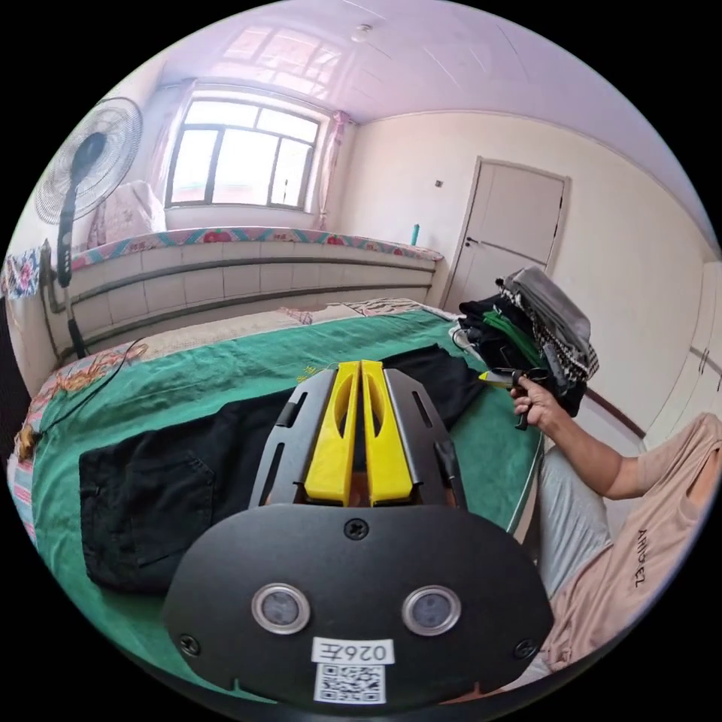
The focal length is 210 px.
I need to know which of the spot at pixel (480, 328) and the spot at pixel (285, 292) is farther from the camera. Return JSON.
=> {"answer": "spot at pixel (285, 292)"}
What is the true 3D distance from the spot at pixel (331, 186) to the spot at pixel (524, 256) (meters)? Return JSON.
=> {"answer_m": 3.81}
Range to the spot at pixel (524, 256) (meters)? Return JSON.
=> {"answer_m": 2.12}
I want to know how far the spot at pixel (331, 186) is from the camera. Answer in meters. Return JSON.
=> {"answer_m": 3.39}
